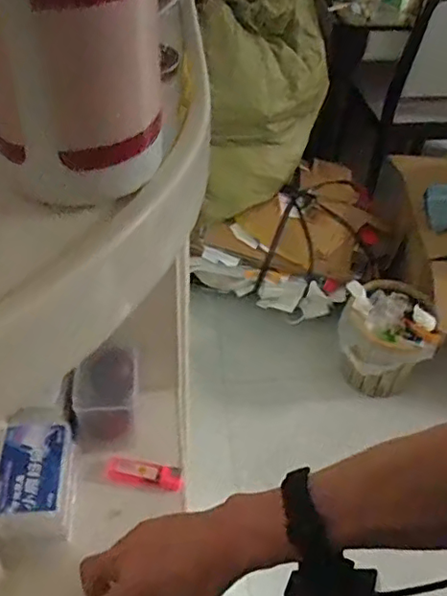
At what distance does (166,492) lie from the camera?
61.5 cm

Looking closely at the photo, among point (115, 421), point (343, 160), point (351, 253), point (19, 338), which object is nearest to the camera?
point (19, 338)

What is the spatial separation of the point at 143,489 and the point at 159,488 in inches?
0.68

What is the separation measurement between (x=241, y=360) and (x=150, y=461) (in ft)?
3.831

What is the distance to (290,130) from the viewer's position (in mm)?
1676

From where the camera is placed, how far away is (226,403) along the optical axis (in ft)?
5.529

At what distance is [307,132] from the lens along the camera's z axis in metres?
1.777

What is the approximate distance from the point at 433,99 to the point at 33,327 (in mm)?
2289

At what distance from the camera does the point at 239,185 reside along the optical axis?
175.6cm

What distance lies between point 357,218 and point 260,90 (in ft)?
1.936

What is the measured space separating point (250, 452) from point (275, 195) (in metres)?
0.786

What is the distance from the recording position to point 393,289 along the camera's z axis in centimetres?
172.0

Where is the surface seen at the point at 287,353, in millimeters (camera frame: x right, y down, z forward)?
(203, 174, 1845)

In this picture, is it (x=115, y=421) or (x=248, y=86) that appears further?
(x=248, y=86)

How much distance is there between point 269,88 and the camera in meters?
1.579

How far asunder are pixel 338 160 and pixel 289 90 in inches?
26.99

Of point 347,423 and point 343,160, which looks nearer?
point 347,423

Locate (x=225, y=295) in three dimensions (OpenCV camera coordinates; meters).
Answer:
(0.008, -0.009, 1.920)

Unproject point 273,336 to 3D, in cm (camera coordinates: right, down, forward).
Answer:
(16.2, 12.4, 187.0)

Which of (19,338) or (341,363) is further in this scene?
(341,363)

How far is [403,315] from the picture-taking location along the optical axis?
1.609m

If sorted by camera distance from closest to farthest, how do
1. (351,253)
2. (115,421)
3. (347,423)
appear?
(115,421)
(347,423)
(351,253)

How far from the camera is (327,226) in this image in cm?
188.0
